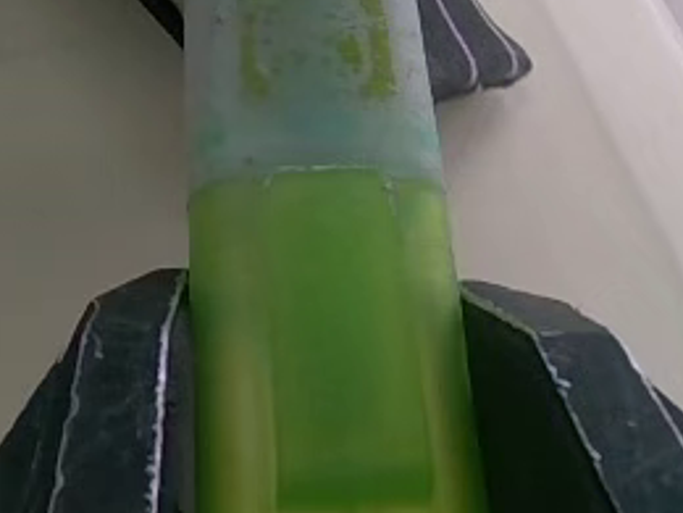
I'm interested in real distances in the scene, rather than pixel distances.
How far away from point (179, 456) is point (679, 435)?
0.034m

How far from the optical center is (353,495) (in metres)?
0.084

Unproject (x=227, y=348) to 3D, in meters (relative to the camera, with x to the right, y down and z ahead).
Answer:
(-0.010, 0.008, 0.090)

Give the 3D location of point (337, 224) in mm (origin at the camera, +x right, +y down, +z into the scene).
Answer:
(-1, -3, 95)

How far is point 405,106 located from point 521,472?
3.9 centimetres

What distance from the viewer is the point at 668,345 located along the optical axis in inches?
10.15

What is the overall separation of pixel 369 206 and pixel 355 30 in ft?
0.066

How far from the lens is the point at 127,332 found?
0.080 m

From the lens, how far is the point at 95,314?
84 mm

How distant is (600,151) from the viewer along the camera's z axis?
0.918 ft

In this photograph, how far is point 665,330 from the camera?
260mm

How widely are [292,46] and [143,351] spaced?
3.9 centimetres

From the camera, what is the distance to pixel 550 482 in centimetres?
7.3

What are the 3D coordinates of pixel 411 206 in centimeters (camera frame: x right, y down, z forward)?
(0.6, -0.5, 9.7)

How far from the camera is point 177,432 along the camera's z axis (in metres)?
0.074

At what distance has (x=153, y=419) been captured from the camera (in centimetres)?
6.9
